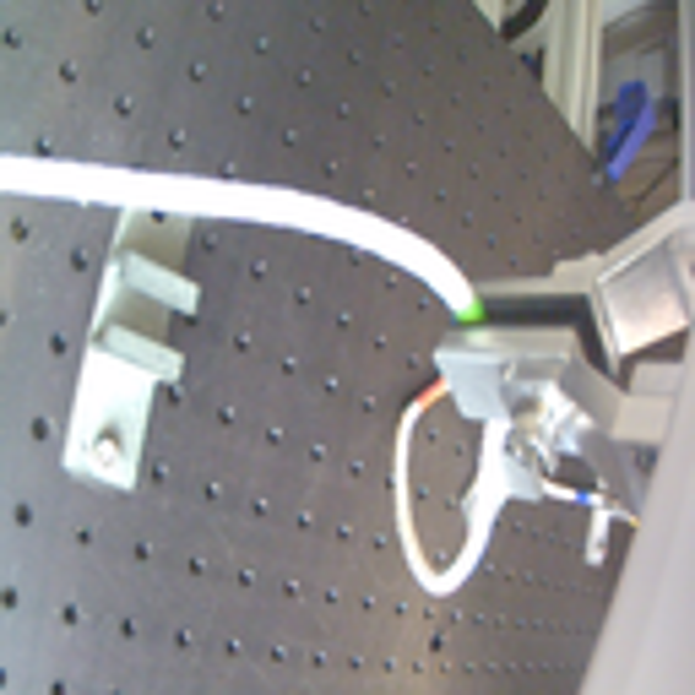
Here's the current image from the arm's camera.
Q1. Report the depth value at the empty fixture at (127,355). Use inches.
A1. About 7.4 in.

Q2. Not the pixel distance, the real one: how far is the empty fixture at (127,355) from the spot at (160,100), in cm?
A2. Looks like 8.6 cm.

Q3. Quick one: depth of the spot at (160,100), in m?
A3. 0.221 m, roughly.

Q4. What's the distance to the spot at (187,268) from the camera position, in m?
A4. That's 0.229 m.

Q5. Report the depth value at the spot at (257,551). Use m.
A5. About 0.248 m.

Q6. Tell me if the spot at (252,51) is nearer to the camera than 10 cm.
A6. No

